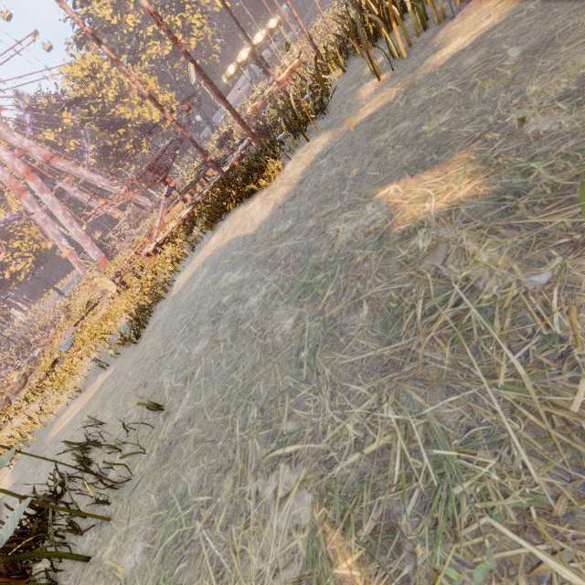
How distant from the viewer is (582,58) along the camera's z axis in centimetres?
223

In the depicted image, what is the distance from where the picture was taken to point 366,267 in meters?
2.35

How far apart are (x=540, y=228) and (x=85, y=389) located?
10022 mm

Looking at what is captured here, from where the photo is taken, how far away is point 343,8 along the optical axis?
29.1 m

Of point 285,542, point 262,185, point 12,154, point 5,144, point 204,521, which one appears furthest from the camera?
point 5,144

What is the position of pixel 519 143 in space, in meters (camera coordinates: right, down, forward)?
(1.62, -1.07, 2.09)

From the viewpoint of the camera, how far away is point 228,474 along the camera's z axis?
6.34 feet

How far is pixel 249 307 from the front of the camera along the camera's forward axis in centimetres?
333

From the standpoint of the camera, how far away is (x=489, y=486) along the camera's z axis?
41.9 inches

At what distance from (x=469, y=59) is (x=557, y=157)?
118 inches

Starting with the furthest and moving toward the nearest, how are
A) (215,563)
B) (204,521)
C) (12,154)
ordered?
(12,154) → (204,521) → (215,563)

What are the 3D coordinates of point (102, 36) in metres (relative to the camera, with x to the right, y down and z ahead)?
(-30.38, -41.06, 46.84)

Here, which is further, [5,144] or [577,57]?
[5,144]

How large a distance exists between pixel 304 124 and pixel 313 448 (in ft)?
25.3

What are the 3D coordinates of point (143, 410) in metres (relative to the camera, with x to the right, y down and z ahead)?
(-1.80, 1.43, 3.53)

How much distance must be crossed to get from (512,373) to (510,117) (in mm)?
2237

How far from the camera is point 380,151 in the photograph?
12.2 ft

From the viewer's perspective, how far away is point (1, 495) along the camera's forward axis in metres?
5.96

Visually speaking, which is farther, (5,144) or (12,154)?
(5,144)

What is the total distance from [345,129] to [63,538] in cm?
684

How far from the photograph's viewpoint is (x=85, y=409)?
6074 mm

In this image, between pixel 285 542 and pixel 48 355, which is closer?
pixel 285 542

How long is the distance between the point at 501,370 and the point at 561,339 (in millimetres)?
254
